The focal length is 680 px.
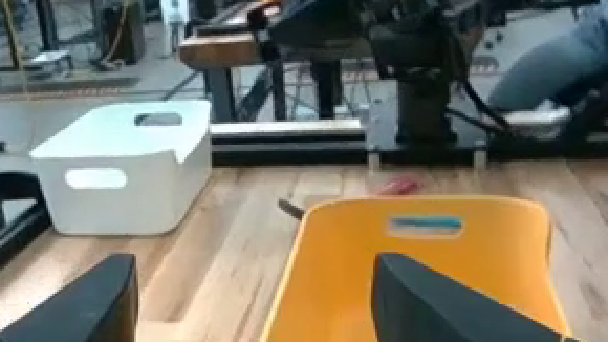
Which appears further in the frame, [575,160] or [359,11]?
[575,160]

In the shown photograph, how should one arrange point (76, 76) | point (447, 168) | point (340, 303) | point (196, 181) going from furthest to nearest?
point (76, 76) > point (447, 168) > point (196, 181) > point (340, 303)

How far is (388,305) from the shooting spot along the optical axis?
10.2 centimetres

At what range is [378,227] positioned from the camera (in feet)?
1.52

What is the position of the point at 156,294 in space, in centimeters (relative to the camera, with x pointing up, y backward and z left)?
(-9.5, -51.0, 11.4)

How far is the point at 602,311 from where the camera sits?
469 mm

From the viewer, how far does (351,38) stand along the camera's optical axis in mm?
589

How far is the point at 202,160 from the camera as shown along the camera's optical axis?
0.71 meters

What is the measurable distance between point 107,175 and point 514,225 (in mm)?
353

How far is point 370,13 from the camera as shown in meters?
0.58

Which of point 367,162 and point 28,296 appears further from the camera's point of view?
point 367,162

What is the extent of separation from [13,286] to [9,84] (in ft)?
16.17

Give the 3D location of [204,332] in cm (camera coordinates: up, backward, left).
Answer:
(-11.0, -46.1, 6.9)

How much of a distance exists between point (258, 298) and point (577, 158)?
403 millimetres

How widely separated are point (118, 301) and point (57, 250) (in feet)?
1.79

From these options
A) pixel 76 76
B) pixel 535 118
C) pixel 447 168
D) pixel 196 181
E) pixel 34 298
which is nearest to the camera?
pixel 34 298

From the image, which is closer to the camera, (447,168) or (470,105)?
(447,168)

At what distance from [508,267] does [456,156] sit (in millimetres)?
309

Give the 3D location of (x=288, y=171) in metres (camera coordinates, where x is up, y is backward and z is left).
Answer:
(0.000, -0.760, 0.020)

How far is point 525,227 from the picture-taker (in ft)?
1.43

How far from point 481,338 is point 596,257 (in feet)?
1.64

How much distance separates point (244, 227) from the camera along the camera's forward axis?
24.54 inches

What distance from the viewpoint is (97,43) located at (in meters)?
5.12
